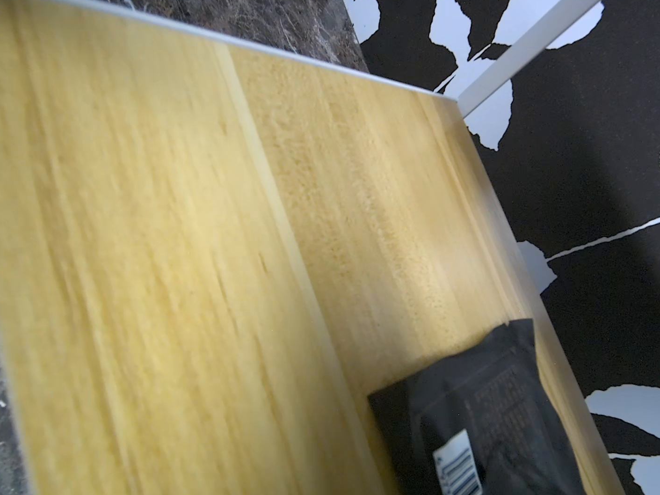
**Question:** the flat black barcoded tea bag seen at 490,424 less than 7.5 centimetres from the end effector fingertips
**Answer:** Yes.

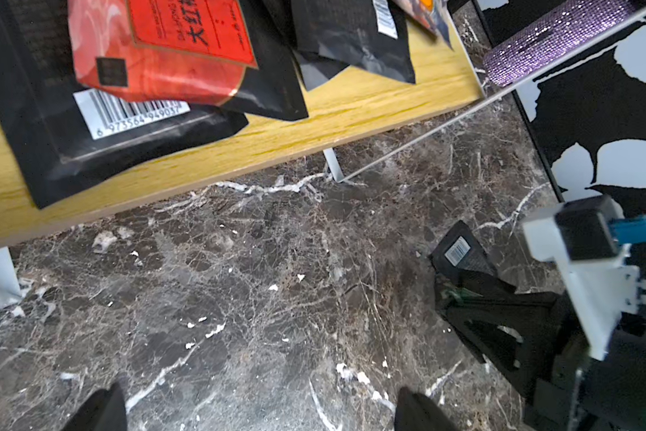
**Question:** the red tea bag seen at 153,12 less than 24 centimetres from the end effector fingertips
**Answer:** Yes.

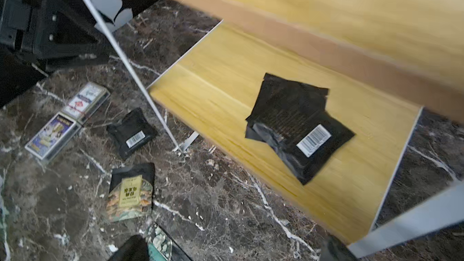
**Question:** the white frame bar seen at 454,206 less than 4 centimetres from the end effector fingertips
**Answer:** No.

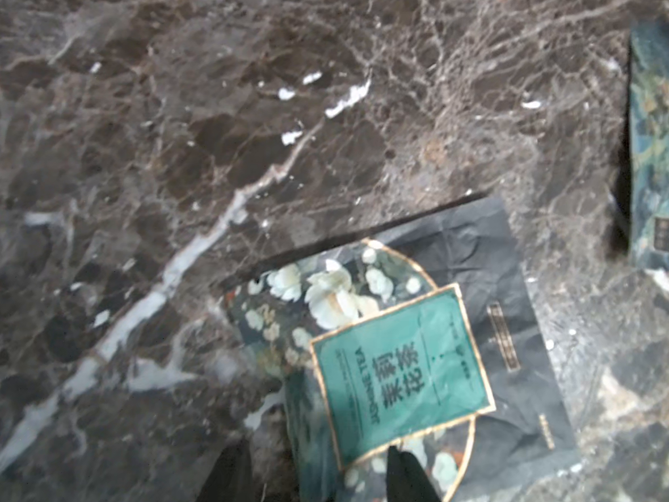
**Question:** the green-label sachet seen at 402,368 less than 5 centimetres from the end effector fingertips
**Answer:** Yes.

